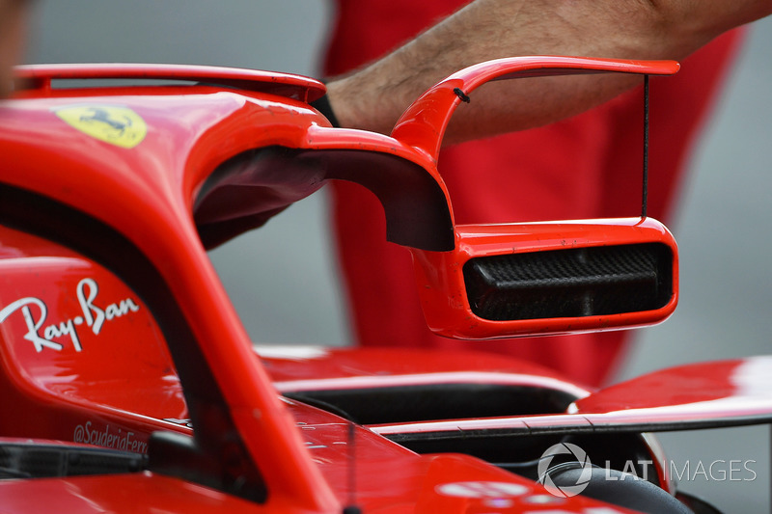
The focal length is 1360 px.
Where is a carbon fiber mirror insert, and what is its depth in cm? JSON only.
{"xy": [569, 282], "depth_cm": 106.5}
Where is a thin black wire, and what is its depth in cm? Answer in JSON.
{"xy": [646, 149], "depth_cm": 112.8}
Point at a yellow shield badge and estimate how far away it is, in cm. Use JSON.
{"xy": [106, 123], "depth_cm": 88.8}
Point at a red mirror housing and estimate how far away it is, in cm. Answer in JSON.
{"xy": [550, 278], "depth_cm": 106.2}
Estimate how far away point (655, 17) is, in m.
1.28
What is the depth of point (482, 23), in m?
1.36
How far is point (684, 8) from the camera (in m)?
1.26
